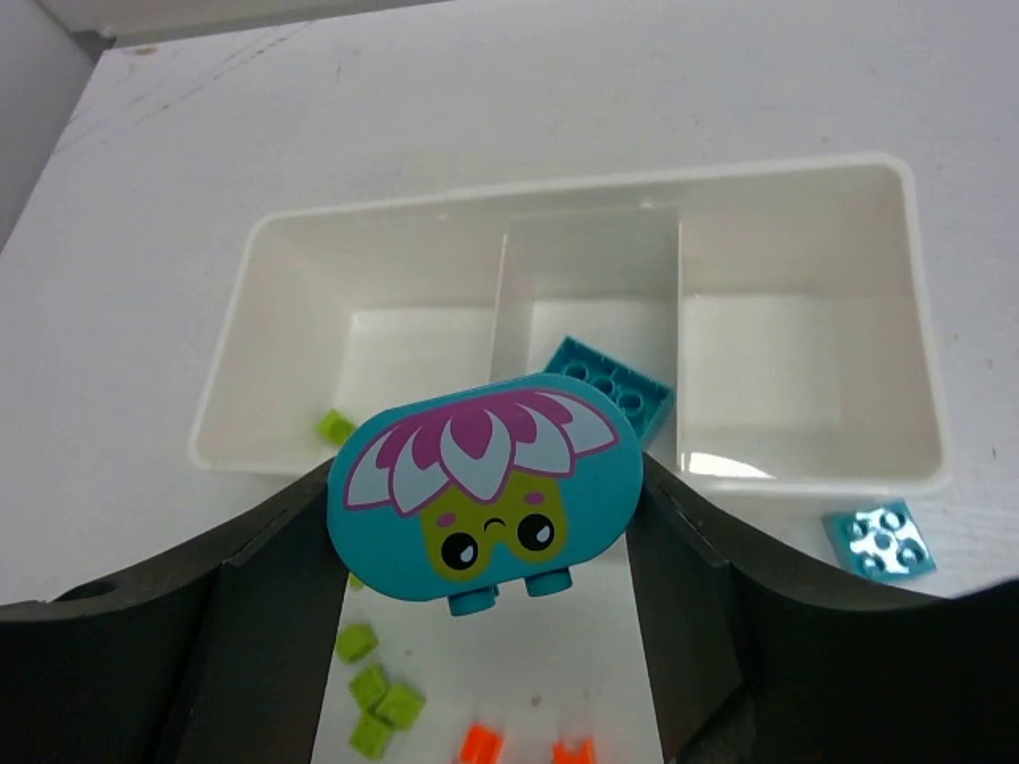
Q: Check whether the width of the lime green lego located at (402, 707) is under 0.033 m.
[A] Yes
[B] No
A: [A] Yes
Q: Depth of the lime green brick located at (370, 739) from the viewer?
[A] 0.303 m
[B] 0.131 m
[C] 0.199 m
[D] 0.086 m
A: [A] 0.303 m
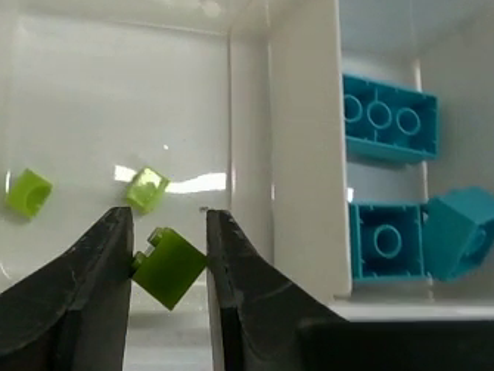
Q: Depth of the lime green lego located at (165, 269) from the viewer?
[A] 0.036 m
[B] 0.092 m
[C] 0.057 m
[D] 0.149 m
A: [D] 0.149 m
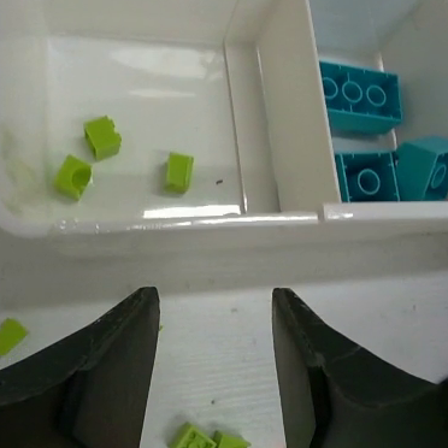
Q: Depth of the lime green lego located at (101, 136) from the viewer?
[A] 0.235 m
[B] 0.159 m
A: [A] 0.235 m
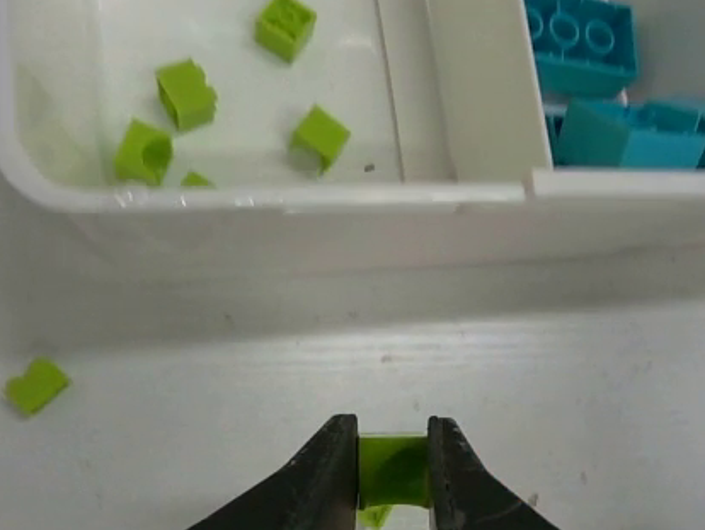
Q: Depth of the lime green brick located at (38, 387) from the viewer?
[A] 0.134 m
[B] 0.198 m
A: [B] 0.198 m
